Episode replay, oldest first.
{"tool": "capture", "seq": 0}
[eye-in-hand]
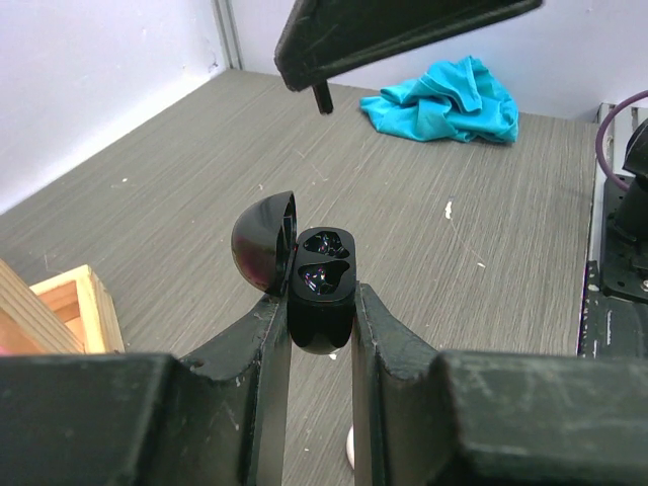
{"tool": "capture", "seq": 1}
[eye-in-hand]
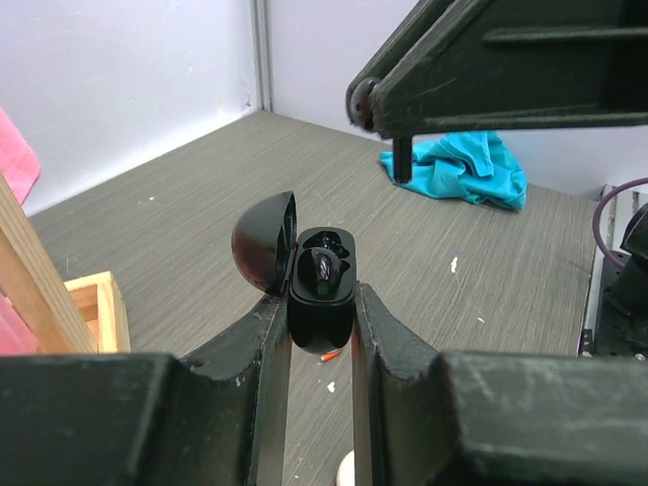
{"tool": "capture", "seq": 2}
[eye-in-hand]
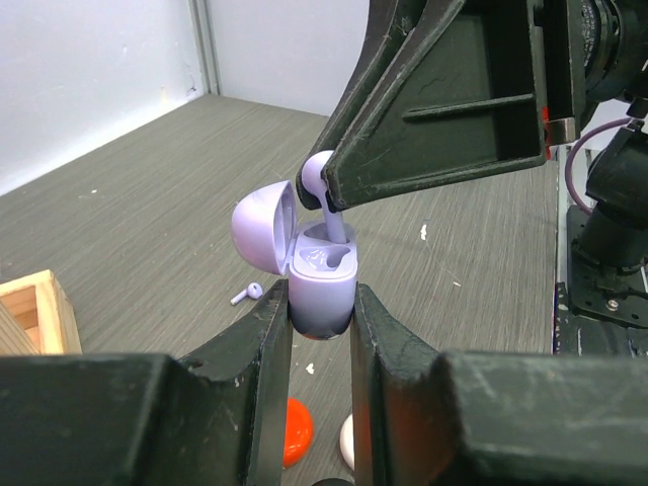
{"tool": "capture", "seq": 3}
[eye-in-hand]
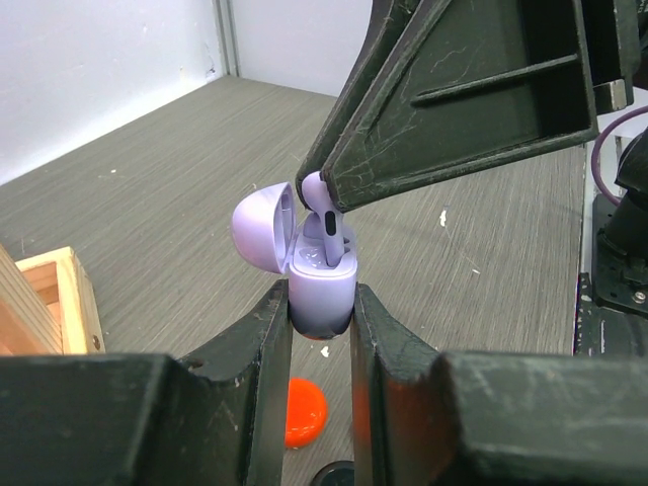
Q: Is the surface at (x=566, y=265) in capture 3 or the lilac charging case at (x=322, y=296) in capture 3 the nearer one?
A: lilac charging case at (x=322, y=296) in capture 3
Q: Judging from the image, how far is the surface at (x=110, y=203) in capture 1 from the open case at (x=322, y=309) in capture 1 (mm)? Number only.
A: 591
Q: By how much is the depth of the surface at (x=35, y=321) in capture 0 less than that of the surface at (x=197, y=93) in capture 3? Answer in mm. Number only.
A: 521
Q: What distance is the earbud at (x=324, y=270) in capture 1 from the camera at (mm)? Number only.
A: 113
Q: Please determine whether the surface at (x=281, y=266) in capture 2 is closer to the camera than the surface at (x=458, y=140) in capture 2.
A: yes
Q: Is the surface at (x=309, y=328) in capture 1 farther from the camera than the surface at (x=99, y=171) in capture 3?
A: no
